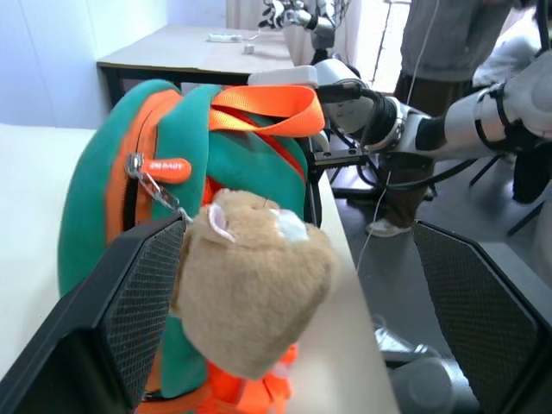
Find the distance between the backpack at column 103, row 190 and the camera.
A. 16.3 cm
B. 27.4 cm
A. 16.3 cm
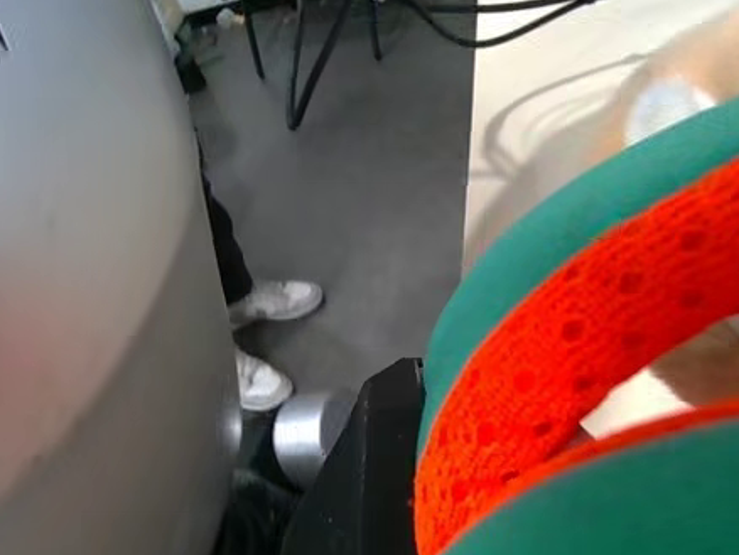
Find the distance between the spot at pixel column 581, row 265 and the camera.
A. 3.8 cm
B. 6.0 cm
B. 6.0 cm
